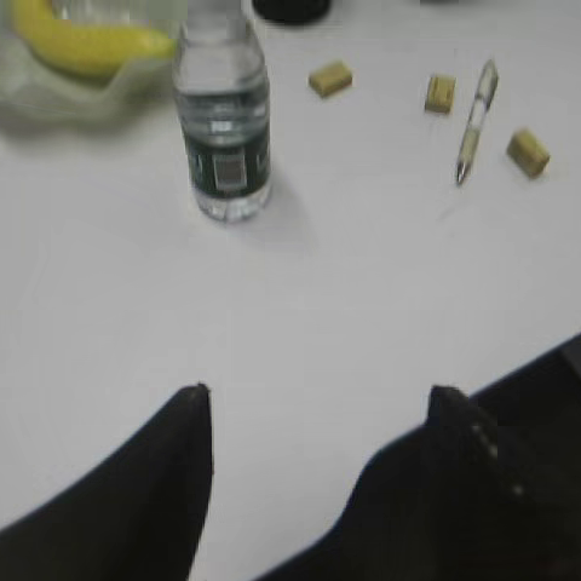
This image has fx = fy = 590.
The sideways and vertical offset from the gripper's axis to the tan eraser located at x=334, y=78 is 2.0 cm right and 4.4 cm up.
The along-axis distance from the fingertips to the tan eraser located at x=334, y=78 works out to 42.8 cm.
